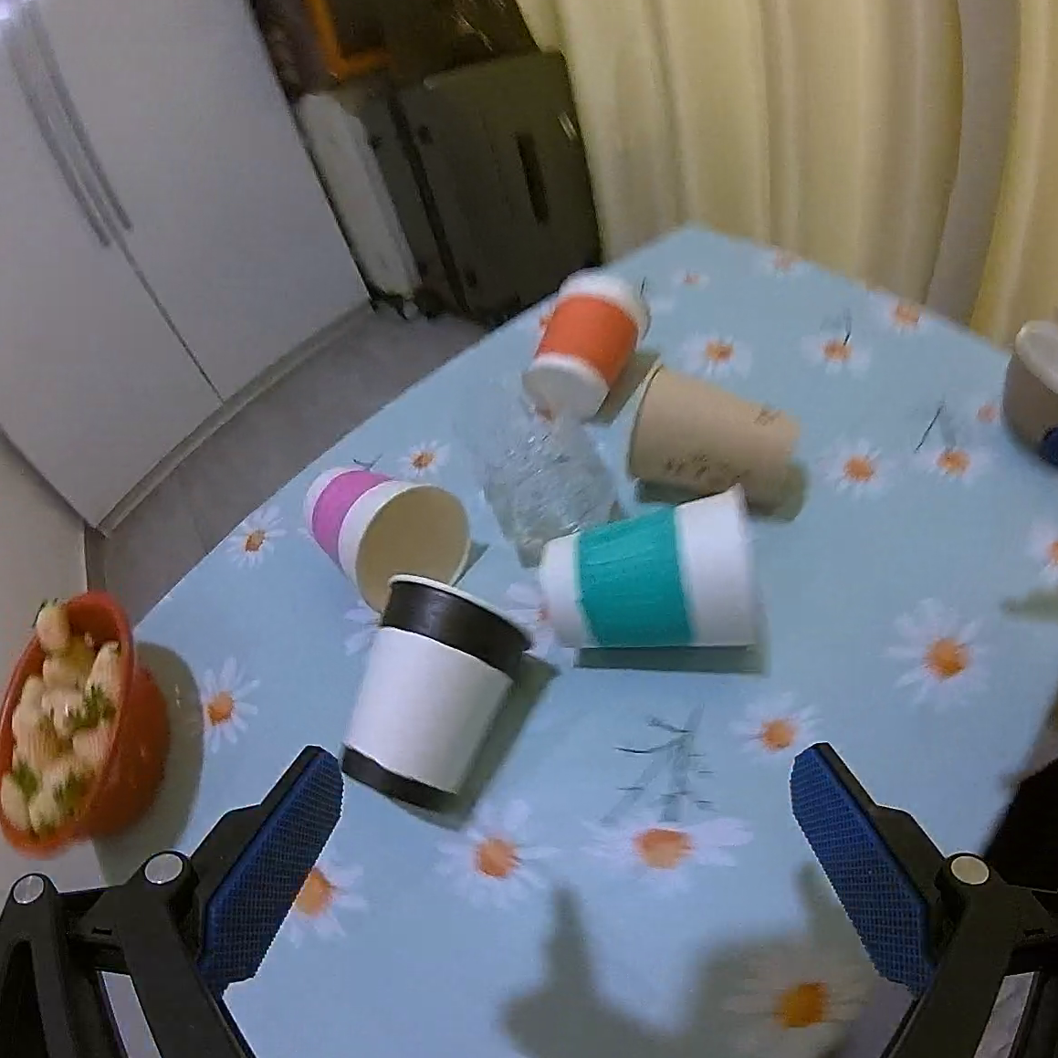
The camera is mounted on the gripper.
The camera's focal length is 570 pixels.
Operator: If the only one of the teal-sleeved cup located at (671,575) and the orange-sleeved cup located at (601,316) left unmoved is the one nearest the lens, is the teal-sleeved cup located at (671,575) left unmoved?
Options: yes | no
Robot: yes
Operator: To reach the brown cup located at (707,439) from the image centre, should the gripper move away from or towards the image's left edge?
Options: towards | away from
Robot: away from
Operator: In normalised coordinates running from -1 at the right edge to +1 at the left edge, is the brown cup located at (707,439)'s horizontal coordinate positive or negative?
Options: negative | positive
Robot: negative
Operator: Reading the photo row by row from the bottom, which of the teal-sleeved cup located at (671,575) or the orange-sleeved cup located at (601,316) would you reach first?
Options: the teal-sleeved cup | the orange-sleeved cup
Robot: the teal-sleeved cup
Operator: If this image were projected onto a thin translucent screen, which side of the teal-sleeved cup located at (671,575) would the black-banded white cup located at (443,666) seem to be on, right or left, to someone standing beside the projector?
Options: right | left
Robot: left
